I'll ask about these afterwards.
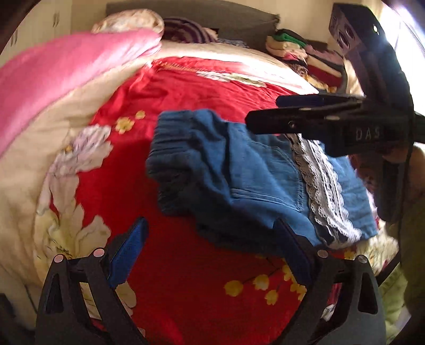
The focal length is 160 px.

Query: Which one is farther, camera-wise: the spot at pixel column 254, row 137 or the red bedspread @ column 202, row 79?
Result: The red bedspread @ column 202, row 79
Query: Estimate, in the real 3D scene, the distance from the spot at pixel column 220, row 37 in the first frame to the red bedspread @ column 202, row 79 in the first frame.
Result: ~171.7 centimeters
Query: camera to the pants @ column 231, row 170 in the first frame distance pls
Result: ~13.3 centimeters
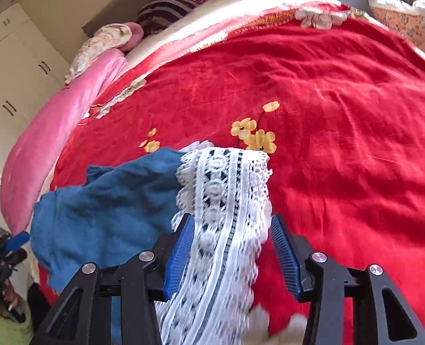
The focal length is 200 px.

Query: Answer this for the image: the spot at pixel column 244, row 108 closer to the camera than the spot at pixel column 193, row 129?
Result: Yes
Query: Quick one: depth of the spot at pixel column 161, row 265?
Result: ~7.6 centimeters
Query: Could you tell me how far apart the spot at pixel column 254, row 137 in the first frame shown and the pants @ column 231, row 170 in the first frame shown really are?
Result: ~10.0 centimeters
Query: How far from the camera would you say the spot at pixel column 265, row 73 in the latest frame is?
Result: ~22.5 centimeters
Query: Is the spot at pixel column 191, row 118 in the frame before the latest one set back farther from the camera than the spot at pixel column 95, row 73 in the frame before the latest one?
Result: No
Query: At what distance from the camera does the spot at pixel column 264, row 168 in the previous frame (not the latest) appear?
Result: ~16.3 centimeters
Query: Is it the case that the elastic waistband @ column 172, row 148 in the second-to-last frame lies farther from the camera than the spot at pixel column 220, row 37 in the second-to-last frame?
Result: No
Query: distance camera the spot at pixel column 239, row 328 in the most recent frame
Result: ~9.6 centimeters
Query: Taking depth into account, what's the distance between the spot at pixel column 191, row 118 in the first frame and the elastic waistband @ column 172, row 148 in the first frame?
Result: ~4.1 centimeters
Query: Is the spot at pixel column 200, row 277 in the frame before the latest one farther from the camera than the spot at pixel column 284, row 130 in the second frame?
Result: No
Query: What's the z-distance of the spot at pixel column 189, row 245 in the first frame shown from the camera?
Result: ~12.7 centimeters
